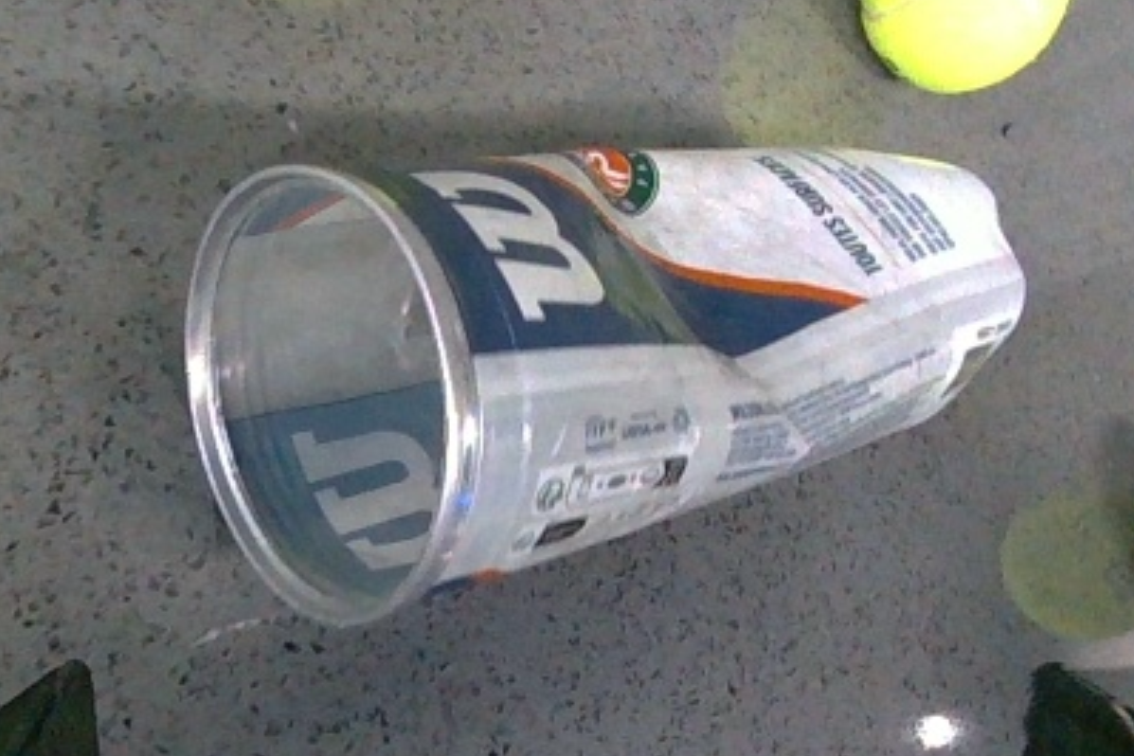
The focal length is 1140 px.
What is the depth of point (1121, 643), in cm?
43.2
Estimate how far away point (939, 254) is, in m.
0.272
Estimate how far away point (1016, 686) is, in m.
0.379
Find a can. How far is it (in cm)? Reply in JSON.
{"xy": [487, 368], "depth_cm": 16.1}
